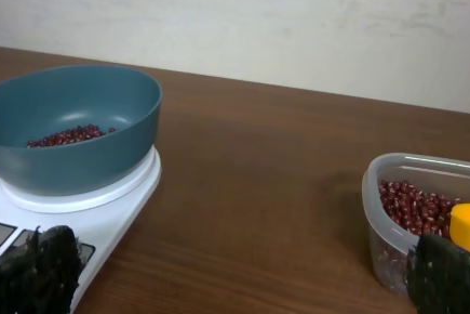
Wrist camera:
gripper nearer the tub at (414, 208) vs the bowl at (63, 130)	the tub
